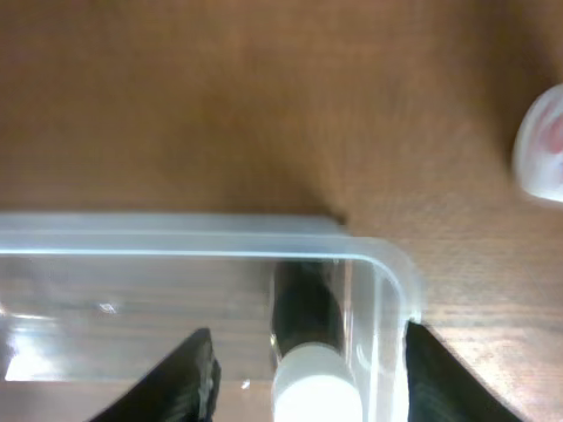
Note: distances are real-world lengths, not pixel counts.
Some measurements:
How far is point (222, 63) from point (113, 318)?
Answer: About 17.4 cm.
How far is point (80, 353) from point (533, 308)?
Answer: About 29.7 cm.
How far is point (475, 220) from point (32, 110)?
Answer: About 27.4 cm.
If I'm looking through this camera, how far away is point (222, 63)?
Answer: Somewhere near 21.8 cm.
